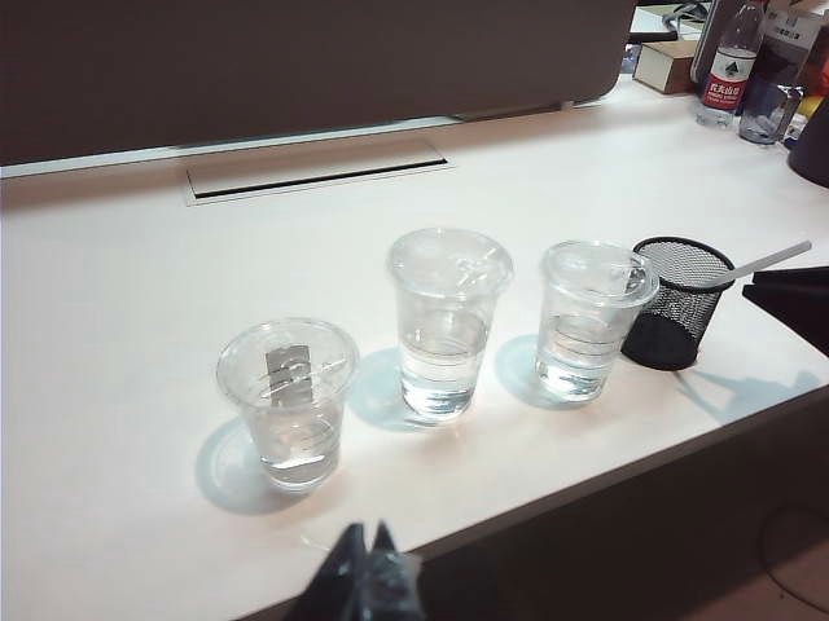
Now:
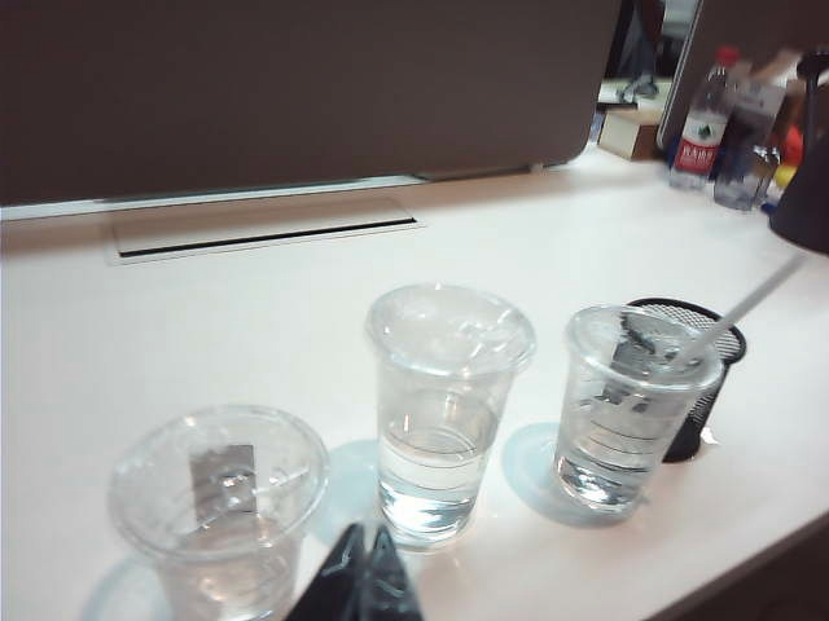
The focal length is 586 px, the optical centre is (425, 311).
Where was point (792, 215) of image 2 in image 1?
[808, 153]
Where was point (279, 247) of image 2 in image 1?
[326, 188]
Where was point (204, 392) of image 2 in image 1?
[270, 310]
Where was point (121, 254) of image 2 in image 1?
[196, 195]
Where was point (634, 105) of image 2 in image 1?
[674, 34]
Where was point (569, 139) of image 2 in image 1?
[599, 75]
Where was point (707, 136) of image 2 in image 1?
[735, 72]
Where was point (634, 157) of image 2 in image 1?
[667, 90]
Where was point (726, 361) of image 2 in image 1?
[681, 290]
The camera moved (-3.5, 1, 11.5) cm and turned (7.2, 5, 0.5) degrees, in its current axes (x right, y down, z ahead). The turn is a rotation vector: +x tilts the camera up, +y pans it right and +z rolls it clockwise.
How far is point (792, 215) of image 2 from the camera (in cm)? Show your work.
Match in image 1: (808, 153)
Lens distortion: small
Without the rotation = (808, 153) rotated by (-7.2, -5, -0.5) degrees = (730, 233)
Disparity in x = 730 - 792 = -62 px
Pixels from centre = 730 - 425 = 305 px
Depth = (focal length * move right - pixels from centre * move ahead) / disparity = (586 * (-3.5) - 305 * 11.5) / (-62) = (-2051 - 3507.5) / (-62) = -5558.5 / (-62) = 89.7 cm
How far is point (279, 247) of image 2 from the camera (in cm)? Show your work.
Match in image 1: (326, 188)
Lens distortion: small
Without the rotation = (326, 188) rotated by (-7.2, -5, -0.5) degrees = (274, 263)
Disparity in y = 263 - 247 = 16 px
Pixels from centre = 263 - 311 = -48 px
Depth = (focal length * move down - pixels from centre * move ahead) / disparity = (586 * 1 - (-48) * 11.5) / 16 = (586 - (-552)) / 16 = 1138 / 16 = 71.1 cm
